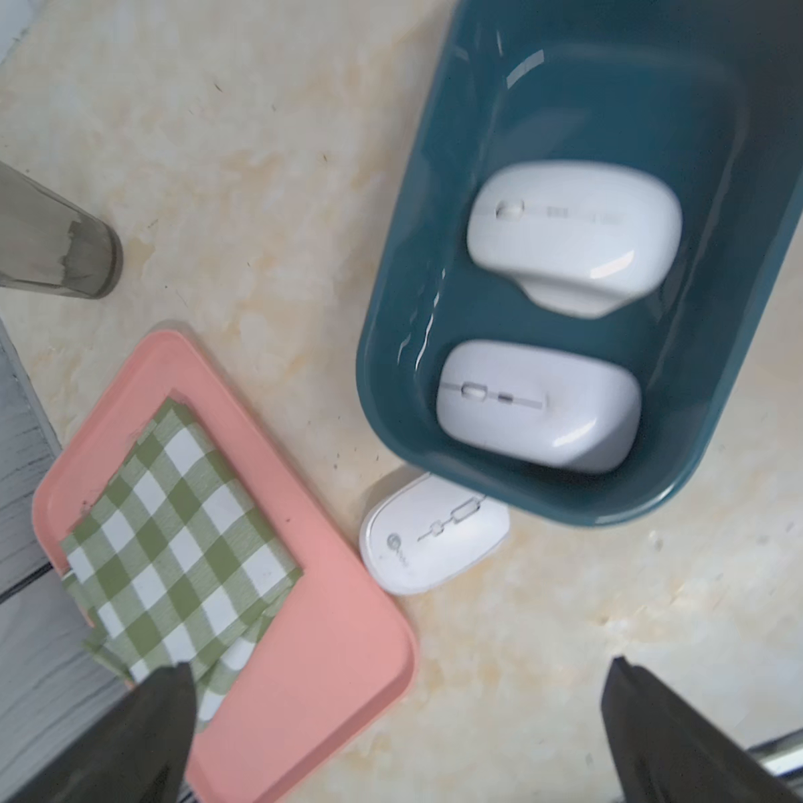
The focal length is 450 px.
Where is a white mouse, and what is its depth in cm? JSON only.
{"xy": [577, 227], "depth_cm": 22.5}
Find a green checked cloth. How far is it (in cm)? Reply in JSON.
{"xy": [185, 573], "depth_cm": 31.7}
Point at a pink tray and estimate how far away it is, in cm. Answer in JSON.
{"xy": [336, 656], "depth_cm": 30.5}
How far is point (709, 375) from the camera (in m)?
0.199
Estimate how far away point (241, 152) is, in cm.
32.0
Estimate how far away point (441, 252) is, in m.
0.273
